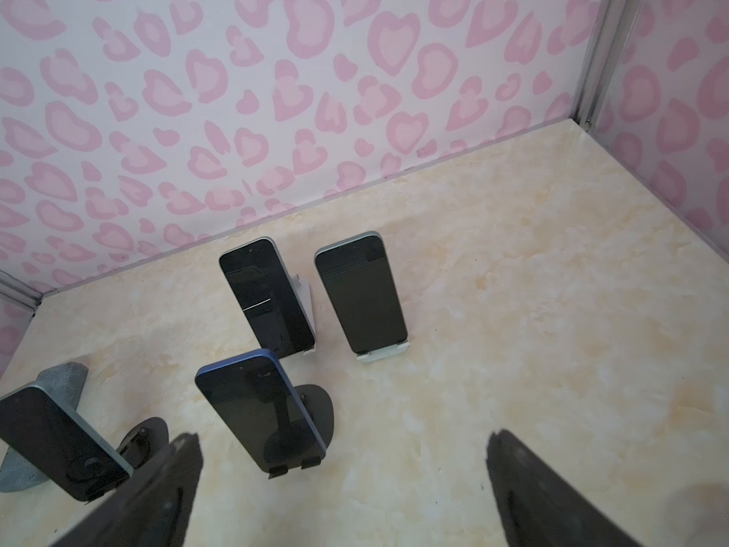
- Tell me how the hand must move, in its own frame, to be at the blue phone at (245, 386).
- Left by 82 mm, then down by 106 mm, then forward by 130 mm.
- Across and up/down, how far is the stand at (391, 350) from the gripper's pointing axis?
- Right by 60 mm, then down by 156 mm.
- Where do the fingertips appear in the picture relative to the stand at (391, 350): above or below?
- Below.
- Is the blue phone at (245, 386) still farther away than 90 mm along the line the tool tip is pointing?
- Yes.
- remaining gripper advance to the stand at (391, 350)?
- 236 mm.
